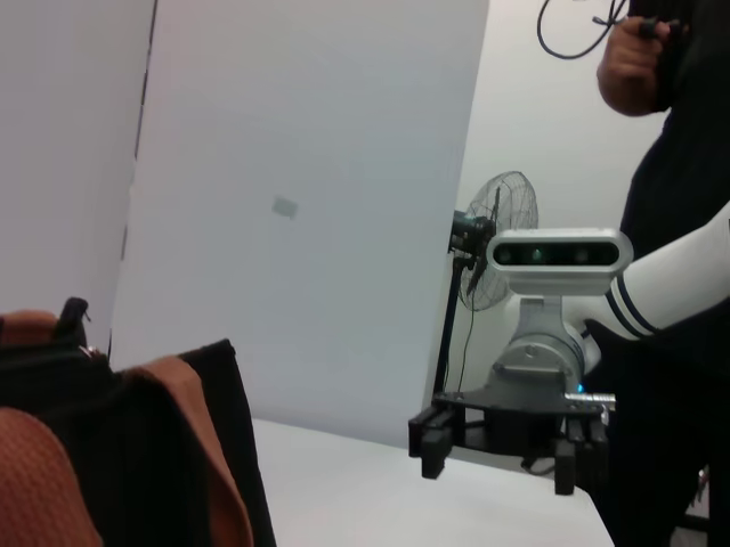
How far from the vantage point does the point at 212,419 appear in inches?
11.62

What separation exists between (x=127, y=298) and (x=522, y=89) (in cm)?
221.8

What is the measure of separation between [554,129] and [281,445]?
2272 millimetres

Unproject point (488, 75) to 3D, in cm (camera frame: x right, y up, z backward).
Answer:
(51.7, 79.2, -275.0)

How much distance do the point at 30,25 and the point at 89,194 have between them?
196 millimetres

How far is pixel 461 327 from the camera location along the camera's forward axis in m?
2.901

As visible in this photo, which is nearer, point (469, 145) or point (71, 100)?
point (71, 100)

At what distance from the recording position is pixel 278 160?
0.843 metres

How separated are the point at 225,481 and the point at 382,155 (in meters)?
0.606

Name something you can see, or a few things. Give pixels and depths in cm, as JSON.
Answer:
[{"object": "fan", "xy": [469, 234], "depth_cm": 260.7}, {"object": "bag", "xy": [184, 455], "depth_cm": 26.6}]

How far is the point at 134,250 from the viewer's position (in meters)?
0.869

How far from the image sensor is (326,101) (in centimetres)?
83.3

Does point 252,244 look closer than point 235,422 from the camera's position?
No

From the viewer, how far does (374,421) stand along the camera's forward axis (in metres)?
0.850

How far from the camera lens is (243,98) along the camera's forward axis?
845 mm

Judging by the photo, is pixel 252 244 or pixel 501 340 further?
pixel 501 340

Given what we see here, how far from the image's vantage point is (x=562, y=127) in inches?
107.12

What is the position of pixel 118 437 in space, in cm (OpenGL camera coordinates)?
(-8.2, -5.5, -24.0)
